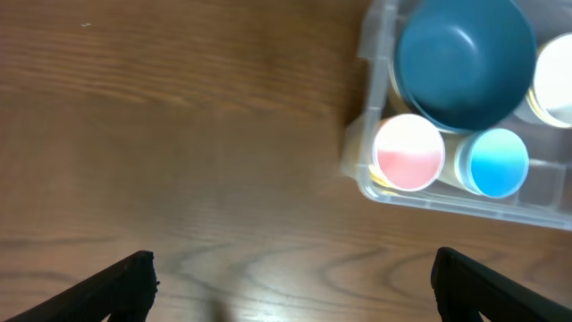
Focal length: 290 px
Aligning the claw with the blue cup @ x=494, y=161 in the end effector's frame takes 23.4 cm to the right and 7.1 cm down.
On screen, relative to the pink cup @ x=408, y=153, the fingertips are lower.
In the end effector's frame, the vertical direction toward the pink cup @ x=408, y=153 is down.
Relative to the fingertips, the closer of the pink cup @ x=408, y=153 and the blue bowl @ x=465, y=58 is the pink cup.
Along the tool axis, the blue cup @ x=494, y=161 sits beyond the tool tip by 22.3 cm.
